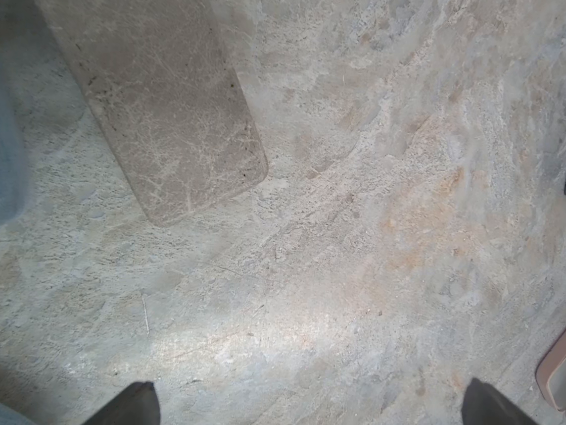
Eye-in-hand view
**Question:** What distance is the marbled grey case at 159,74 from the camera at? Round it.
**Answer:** Approximately 15 centimeters

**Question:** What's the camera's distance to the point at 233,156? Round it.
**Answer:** Approximately 17 centimeters

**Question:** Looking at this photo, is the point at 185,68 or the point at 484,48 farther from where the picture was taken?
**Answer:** The point at 484,48

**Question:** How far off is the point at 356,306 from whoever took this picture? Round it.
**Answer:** Approximately 25 centimeters

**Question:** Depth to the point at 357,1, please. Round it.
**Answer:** Approximately 21 centimeters

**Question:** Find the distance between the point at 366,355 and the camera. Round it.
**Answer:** Approximately 26 centimeters

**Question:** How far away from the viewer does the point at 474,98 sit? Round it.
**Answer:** Approximately 25 centimeters

